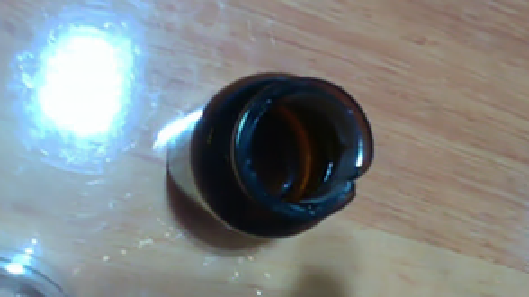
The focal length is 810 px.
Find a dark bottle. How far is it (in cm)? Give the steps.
Location: (270, 157)
Edge pixels: (216, 215), (340, 91)
Size in pixels = sqrt((340 - 216)**2 + (215 - 91)**2) = 175 px
Actual size ~ 5.7 cm
Depth = focal length * actual size / size in pixels = 810 * 5.7 / 175 = 26.4 cm
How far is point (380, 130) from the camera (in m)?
0.348
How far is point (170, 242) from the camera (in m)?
0.338
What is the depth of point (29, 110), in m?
0.329
